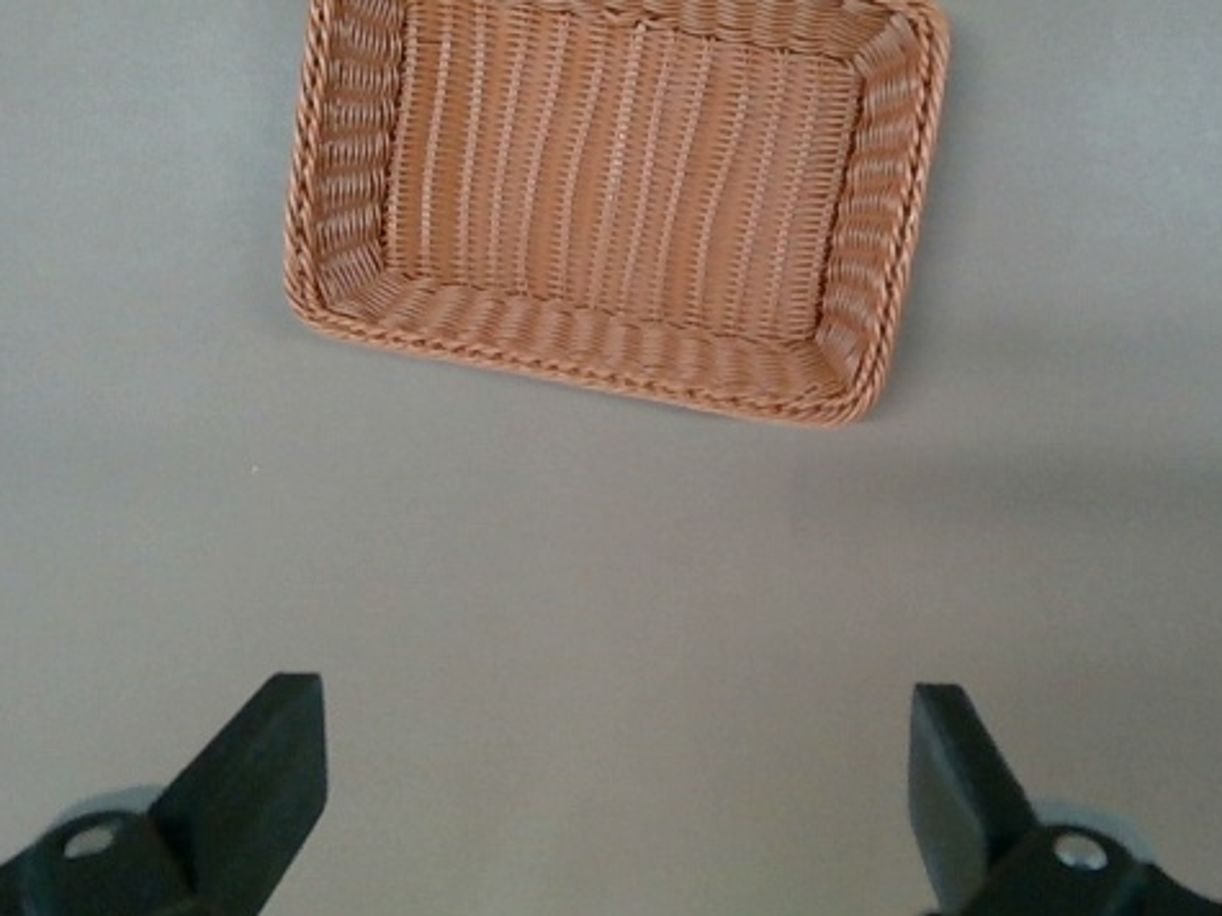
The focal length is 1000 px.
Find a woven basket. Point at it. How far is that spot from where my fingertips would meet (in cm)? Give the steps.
Where the fingertips would meet: pixel (619, 738), depth ≈ 16.4 cm
Woven basket: pixel (603, 158), depth ≈ 60.2 cm
Ahead = object depth - fingertip depth = 60.2 - 16.4 = 43.8 cm
Right of the fingertips ≈ -3.7 cm
Down from the fingertips ≈ -18.4 cm
Distance = √(ahead² + right² + down²) = √(43.8² + (-3.7)² + (-18.4)²) = 47.7 cm
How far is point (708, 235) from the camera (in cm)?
60.7
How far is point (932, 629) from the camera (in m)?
0.646
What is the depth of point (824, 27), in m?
0.564
